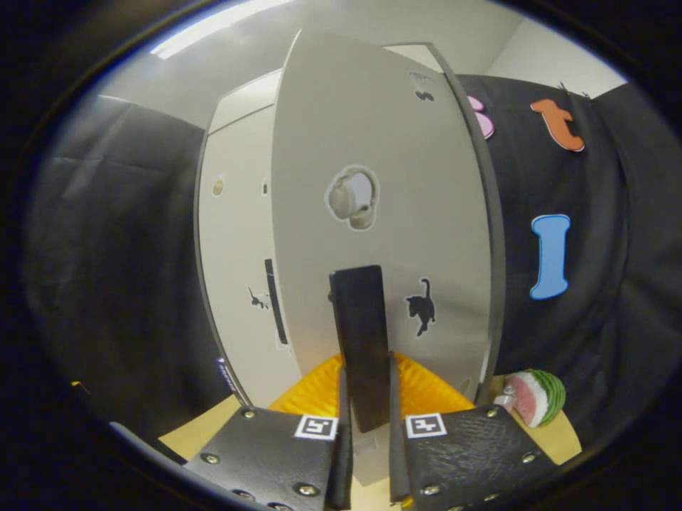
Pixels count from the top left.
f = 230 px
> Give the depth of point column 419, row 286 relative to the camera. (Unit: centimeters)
15.2 cm
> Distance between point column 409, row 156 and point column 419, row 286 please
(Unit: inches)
4.3 in
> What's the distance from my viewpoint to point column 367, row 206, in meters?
0.145 m
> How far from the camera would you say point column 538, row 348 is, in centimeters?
52.6 cm
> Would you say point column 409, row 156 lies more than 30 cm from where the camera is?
nope
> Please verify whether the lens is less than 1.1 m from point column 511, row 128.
yep
